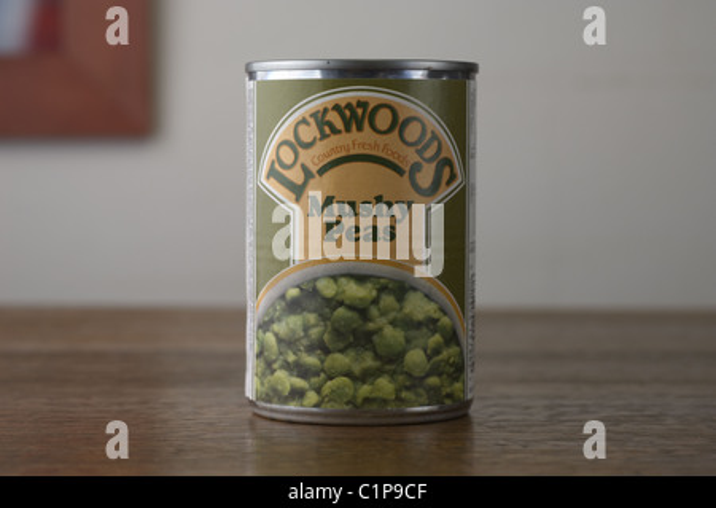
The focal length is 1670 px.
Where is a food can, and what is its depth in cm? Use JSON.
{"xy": [360, 239], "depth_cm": 52.0}
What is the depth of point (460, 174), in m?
0.536
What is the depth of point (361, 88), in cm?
51.6
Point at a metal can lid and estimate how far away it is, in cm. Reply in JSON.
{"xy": [365, 66], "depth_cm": 51.7}
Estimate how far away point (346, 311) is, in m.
0.520
